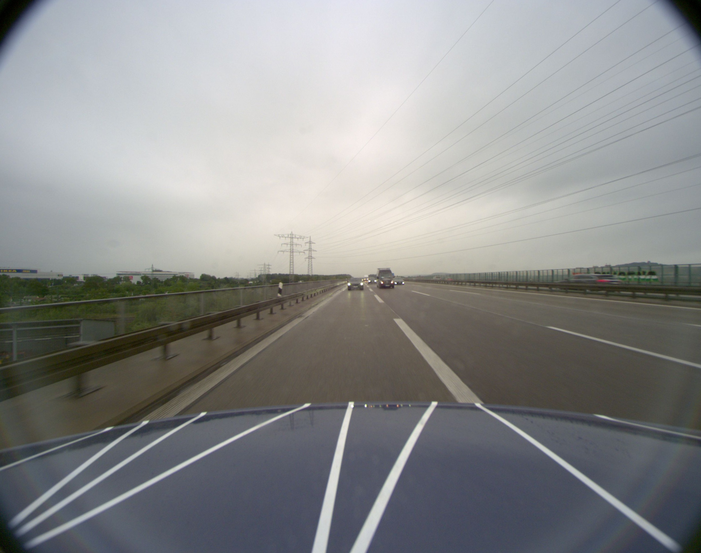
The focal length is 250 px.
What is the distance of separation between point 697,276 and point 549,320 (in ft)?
105

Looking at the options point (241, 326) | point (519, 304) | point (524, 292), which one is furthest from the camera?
point (524, 292)

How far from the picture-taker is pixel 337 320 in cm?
936

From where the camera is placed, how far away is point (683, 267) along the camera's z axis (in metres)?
26.2

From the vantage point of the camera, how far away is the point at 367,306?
14404mm

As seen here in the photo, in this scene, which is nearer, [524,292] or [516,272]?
[524,292]

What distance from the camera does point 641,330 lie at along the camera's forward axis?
276 inches

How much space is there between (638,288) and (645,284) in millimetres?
2034

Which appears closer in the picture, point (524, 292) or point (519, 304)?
point (519, 304)

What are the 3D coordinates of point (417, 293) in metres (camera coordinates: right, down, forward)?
(6.39, 1.34, 23.86)

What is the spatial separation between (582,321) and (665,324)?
213cm

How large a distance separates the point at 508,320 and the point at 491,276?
206ft

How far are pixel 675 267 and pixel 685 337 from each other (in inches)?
1326

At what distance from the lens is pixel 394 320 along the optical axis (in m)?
9.71

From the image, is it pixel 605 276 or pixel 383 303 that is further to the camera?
pixel 605 276

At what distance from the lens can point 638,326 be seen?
24.7ft

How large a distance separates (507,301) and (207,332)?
16.3 m

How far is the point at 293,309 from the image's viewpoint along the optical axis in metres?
11.7

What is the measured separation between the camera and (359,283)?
1207 inches

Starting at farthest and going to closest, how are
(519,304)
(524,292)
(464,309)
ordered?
(524,292) > (519,304) > (464,309)

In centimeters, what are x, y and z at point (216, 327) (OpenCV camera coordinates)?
(-299, 107, 543)

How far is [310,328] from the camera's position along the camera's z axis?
314 inches

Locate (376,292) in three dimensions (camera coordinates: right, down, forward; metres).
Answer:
(2.63, 1.41, 26.30)
